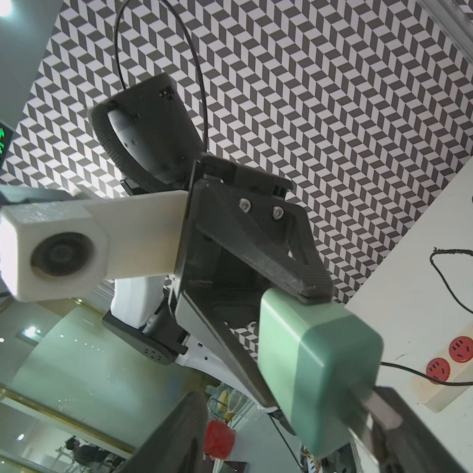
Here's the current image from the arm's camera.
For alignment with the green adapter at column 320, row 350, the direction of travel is right.
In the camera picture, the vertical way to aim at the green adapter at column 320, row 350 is up.
